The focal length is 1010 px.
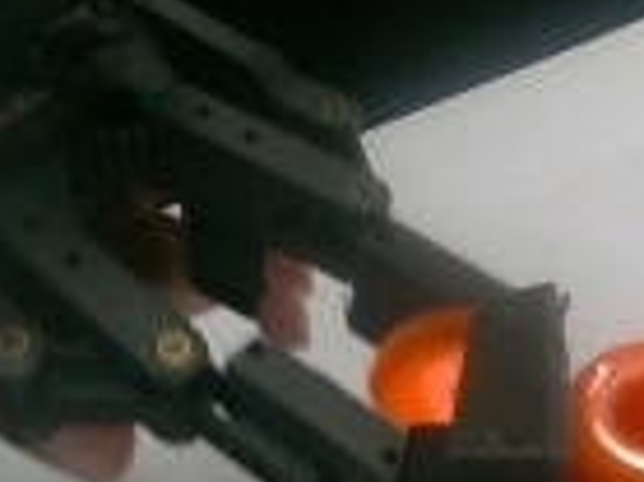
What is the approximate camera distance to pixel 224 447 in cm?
15.5

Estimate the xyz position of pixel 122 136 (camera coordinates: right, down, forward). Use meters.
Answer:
(-0.034, -0.018, 0.193)

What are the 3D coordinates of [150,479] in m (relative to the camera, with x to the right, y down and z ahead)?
(-0.053, 0.077, 0.341)

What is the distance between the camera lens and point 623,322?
326 mm

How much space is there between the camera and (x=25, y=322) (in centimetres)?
15.8

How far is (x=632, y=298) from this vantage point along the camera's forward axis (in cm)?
33.7

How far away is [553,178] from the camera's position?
437 mm

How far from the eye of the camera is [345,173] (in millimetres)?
184

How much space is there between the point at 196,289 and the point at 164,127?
0.148 feet

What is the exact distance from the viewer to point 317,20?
768 mm

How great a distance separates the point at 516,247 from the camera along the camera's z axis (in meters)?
0.394

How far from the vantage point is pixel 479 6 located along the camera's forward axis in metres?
0.814

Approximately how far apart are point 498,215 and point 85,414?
286mm

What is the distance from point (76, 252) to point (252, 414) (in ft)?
0.128

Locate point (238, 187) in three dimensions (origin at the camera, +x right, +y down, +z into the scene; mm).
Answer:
(-14, -9, 192)

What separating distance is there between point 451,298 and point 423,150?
341 mm
